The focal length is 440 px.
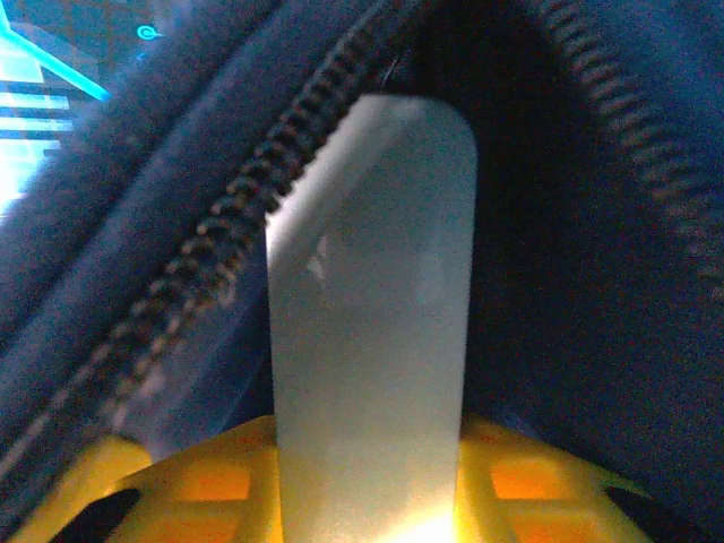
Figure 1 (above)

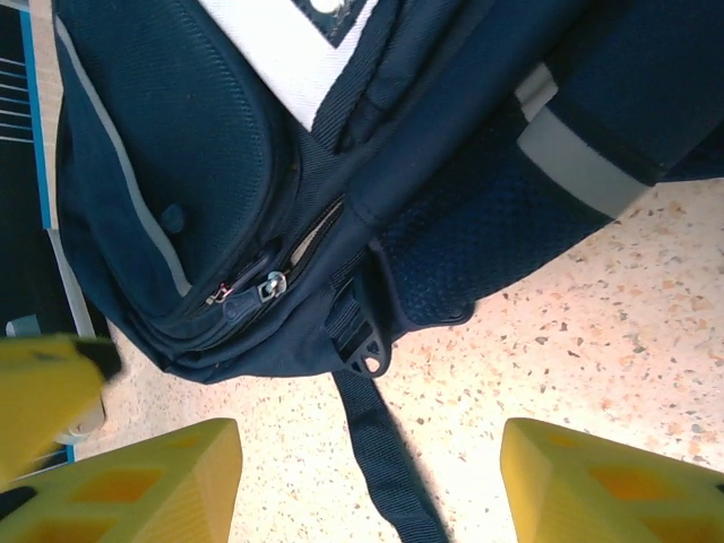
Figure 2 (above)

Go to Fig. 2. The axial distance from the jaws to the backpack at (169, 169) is fifteen centimetres.
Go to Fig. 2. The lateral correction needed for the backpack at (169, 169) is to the left.
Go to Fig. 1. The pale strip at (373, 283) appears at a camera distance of six centimetres.
